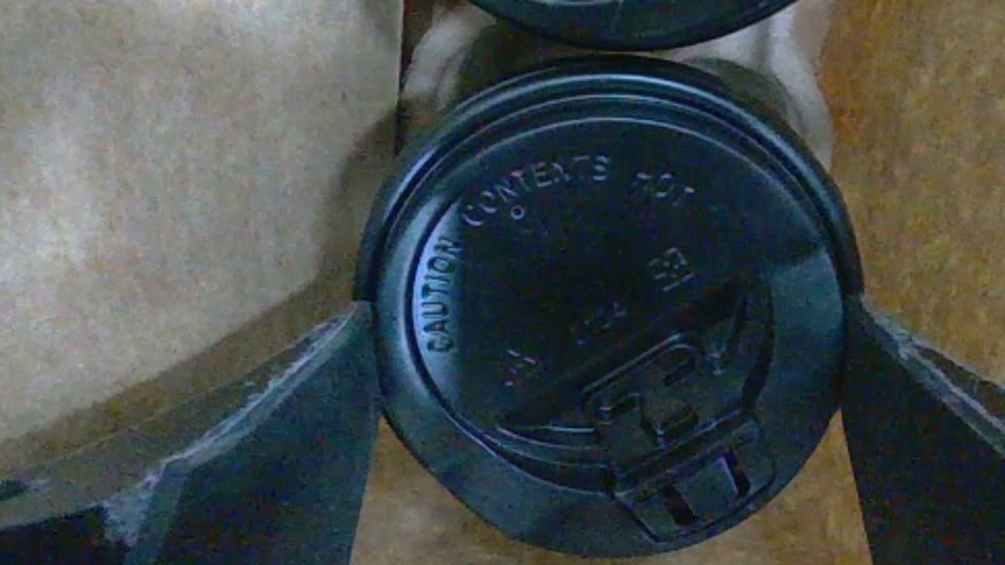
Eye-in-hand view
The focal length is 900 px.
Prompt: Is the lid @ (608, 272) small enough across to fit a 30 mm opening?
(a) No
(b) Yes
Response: (a) No

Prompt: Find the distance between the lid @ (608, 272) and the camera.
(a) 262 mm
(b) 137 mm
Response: (b) 137 mm

